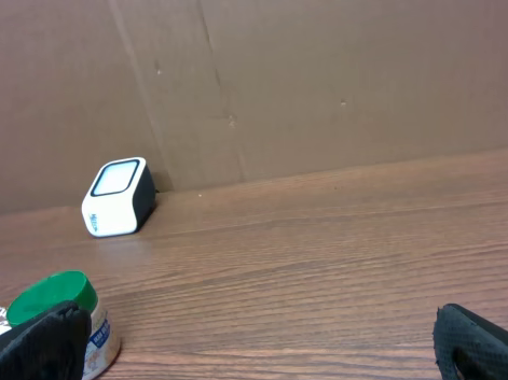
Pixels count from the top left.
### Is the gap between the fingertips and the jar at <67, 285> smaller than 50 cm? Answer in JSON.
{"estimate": true}

